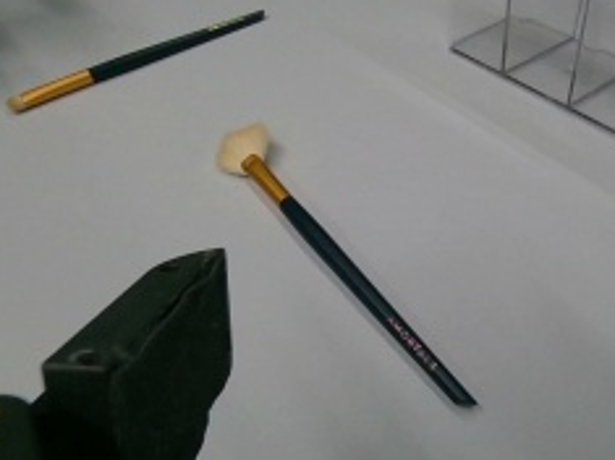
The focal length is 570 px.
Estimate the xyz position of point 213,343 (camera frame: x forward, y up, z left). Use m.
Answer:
(0.090, -0.018, 0.014)

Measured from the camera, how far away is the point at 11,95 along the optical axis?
342mm

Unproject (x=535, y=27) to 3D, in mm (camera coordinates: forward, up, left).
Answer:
(244, 91, -102)

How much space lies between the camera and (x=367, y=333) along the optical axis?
0.605 ft

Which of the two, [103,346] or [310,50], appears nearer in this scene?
[103,346]

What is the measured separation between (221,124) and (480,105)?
0.413 ft

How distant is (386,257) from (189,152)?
0.12 metres

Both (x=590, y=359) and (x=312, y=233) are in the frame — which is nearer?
(x=590, y=359)

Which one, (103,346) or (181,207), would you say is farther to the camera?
(181,207)

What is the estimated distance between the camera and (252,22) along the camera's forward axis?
36.2cm

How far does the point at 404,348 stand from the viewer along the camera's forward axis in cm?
17.6

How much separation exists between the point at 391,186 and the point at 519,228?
56 millimetres

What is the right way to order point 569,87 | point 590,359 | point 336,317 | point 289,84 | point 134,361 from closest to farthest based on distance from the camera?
point 134,361
point 590,359
point 336,317
point 569,87
point 289,84

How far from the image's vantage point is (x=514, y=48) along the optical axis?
0.861 feet

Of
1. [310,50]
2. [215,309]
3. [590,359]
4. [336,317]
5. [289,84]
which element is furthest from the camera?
[310,50]

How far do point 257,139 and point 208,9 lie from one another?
0.18m

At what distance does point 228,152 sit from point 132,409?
194 millimetres

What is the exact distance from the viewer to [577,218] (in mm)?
203

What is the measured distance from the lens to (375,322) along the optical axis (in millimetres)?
187

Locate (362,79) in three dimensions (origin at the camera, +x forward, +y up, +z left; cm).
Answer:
(29.6, 7.8, -2.9)

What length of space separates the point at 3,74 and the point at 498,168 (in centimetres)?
29.5

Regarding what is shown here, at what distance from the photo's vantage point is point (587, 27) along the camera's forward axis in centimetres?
22.1

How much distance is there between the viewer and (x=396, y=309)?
18.9 centimetres
